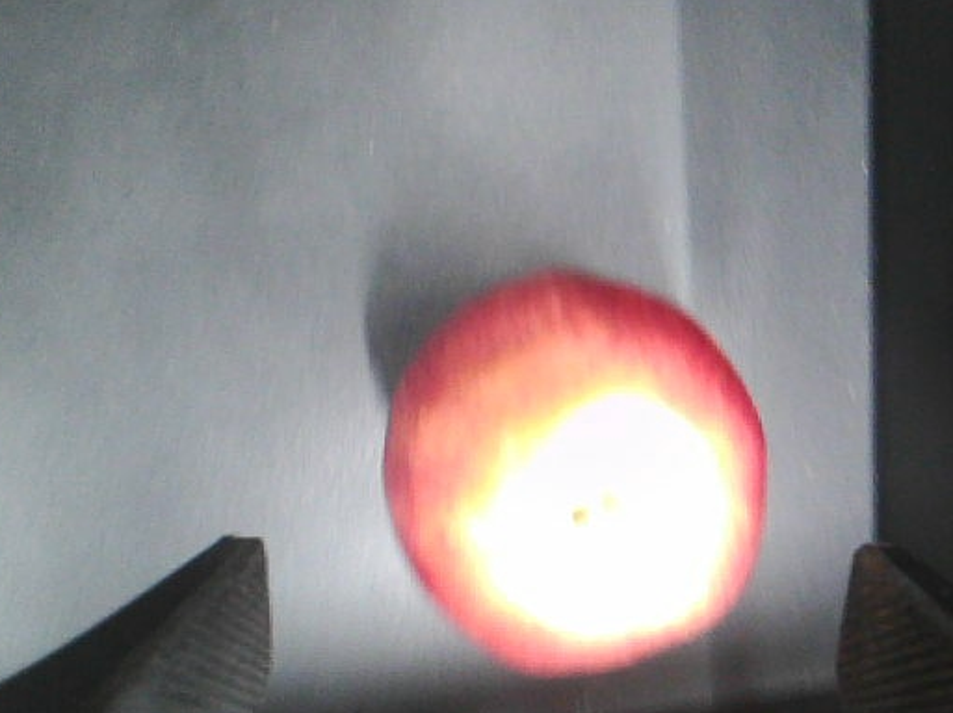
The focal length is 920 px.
[request] Compute the distance along the gripper's forward axis from the finger tips to the glossy round red apple near (576, 474). Give it in cm.
[reply] 4.1cm
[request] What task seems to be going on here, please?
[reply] Picking up a red apple
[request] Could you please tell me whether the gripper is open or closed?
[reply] The gripper is open.
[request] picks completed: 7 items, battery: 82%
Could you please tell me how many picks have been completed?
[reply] 7 items have been picked so far.
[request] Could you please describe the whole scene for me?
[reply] A round red object that looks like an apple sits on a smooth grey surface, with a very bright glare washing out much of its near side. Two dark, ridged gripper fingers reach in from the lower left and lower right corners. A dark strip runs along the right edge of the view.
